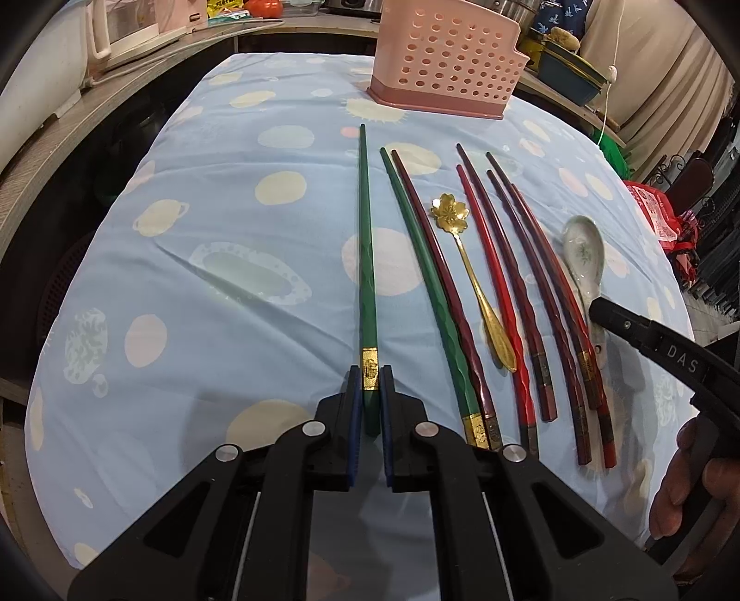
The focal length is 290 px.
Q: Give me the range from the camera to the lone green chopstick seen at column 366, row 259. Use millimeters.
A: 155 mm
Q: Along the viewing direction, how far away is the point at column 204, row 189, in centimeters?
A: 16.5 cm
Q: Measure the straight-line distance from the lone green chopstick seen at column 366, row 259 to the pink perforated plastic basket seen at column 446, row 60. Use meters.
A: 0.252 m
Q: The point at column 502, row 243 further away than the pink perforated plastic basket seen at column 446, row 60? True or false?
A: false
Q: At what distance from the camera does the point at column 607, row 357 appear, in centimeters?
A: 15.4 cm
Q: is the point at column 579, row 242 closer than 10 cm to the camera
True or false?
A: false
